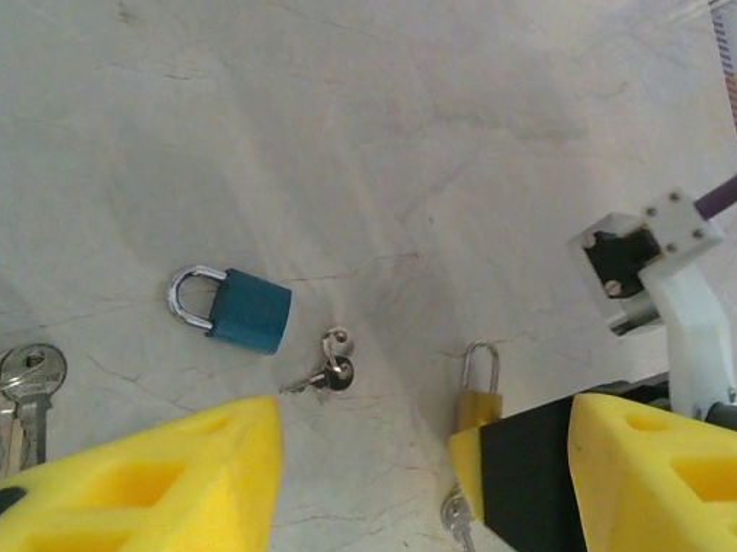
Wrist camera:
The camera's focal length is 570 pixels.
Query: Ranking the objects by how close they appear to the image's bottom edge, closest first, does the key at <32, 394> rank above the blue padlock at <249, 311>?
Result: yes
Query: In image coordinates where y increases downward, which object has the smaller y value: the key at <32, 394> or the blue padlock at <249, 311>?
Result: the blue padlock
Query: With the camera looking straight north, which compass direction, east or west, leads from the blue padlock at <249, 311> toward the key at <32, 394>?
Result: west
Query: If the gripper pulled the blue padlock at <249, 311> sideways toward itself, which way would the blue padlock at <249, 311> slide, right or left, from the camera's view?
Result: right
